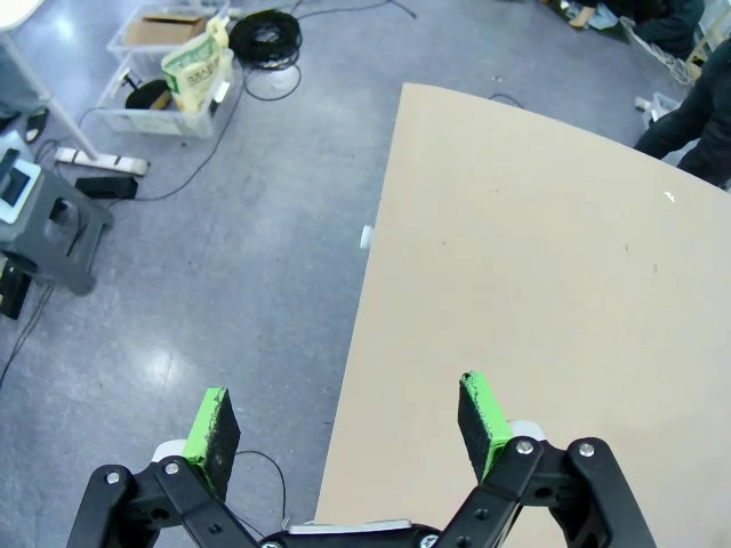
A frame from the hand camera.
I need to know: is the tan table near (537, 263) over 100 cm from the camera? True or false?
False.
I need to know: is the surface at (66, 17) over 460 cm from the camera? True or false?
False.
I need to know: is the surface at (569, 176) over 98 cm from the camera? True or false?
False.
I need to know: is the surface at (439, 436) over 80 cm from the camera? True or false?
False.
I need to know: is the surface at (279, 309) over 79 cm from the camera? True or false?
True.
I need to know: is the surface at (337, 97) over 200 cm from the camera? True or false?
False.
